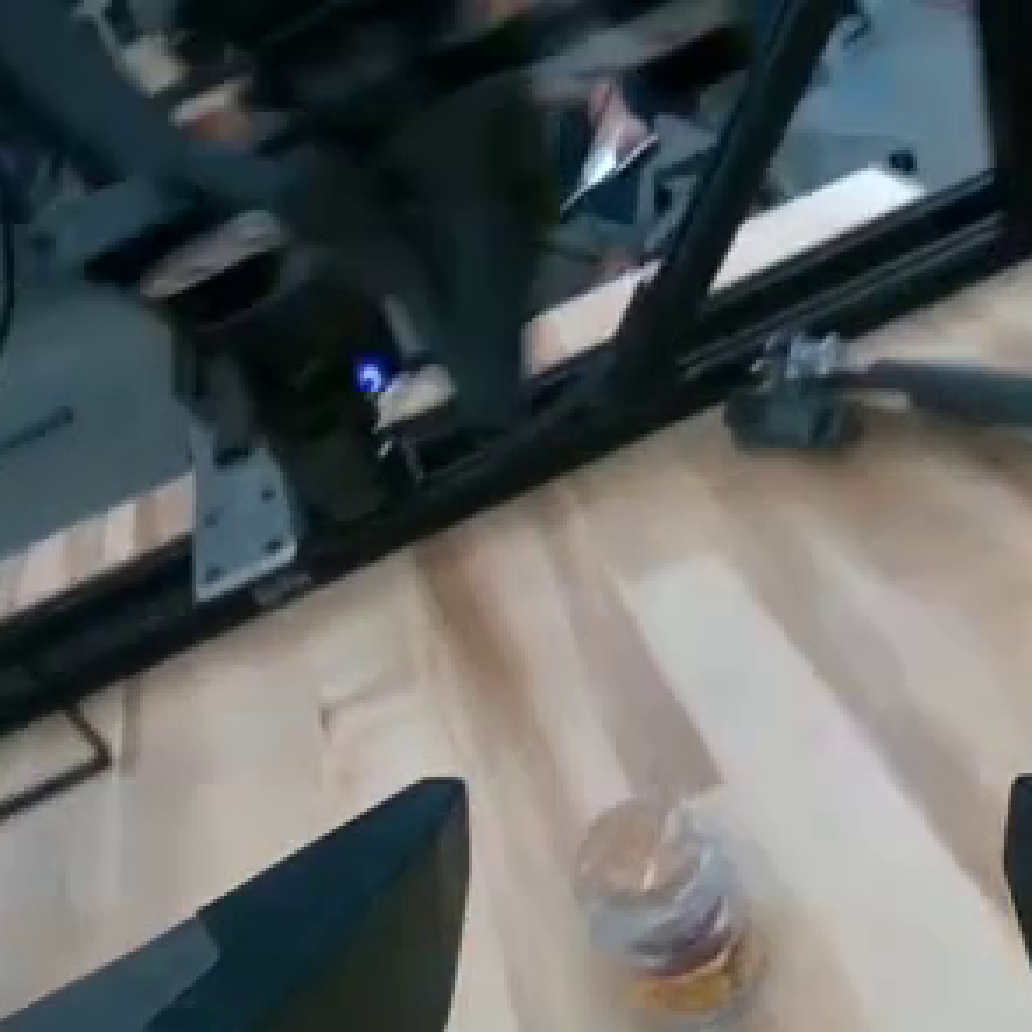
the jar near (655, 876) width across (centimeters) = 3.9
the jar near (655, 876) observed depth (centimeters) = 28.0
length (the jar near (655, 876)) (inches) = 2.5
